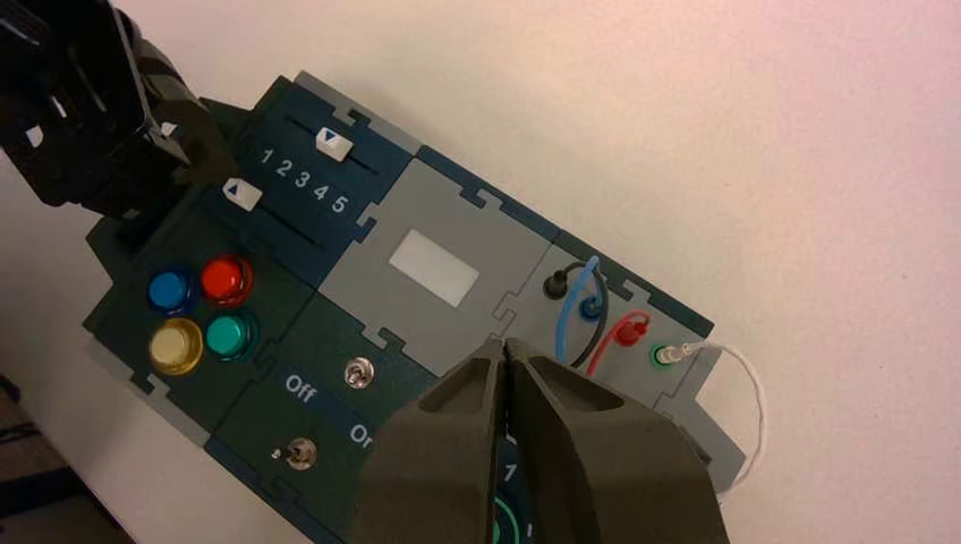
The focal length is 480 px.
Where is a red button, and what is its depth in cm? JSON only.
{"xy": [228, 274], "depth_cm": 27.8}
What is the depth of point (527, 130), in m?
0.388
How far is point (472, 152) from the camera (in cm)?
38.7
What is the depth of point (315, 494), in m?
0.259
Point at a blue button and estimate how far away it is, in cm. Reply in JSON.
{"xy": [168, 286], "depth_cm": 28.0}
